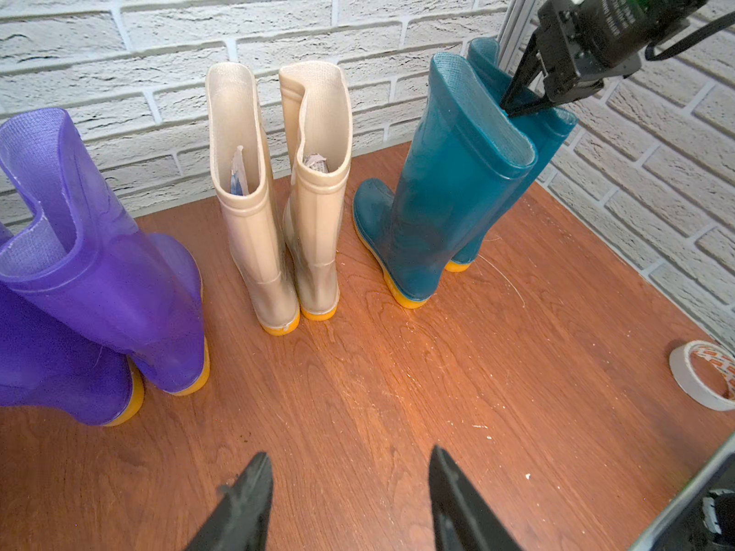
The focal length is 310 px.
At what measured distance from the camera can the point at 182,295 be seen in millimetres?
305

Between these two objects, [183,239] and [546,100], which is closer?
[546,100]

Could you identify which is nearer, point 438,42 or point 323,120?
point 323,120

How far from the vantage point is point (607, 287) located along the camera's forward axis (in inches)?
22.03

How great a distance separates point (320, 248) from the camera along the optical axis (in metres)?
0.298

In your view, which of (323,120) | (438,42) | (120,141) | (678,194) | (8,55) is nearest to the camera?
(323,120)

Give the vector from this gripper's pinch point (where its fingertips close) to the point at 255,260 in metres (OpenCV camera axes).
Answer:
(-0.096, -0.065, 0.178)

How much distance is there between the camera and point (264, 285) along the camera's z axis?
320 millimetres

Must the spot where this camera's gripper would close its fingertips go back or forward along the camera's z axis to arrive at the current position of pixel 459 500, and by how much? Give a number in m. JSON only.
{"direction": "back", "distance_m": 0.024}

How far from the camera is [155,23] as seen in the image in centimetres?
40.3

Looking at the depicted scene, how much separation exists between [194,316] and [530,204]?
2.099ft

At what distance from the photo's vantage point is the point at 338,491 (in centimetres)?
34.3

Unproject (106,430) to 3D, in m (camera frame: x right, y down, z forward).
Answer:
(-0.308, 0.171, 0.344)

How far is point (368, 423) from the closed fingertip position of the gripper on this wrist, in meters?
0.318

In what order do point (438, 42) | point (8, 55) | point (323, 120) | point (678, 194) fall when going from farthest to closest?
point (438, 42), point (678, 194), point (8, 55), point (323, 120)

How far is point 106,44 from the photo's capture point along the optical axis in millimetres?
392

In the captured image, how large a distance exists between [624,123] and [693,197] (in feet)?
0.533

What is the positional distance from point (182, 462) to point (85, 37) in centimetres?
50.1

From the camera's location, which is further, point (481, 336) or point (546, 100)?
point (481, 336)

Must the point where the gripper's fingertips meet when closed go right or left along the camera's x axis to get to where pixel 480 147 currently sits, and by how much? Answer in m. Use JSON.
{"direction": "right", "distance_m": 0.101}

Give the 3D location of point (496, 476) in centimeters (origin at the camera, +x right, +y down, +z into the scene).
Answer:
(15.4, 22.8, 37.5)

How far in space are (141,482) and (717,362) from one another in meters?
0.797

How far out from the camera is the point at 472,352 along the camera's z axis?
460 millimetres

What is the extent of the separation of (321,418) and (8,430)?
36.0cm

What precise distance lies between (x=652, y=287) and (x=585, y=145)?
285 millimetres

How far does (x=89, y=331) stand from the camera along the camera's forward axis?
20.7cm

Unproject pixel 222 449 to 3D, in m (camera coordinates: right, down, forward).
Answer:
(-0.171, 0.191, 0.349)
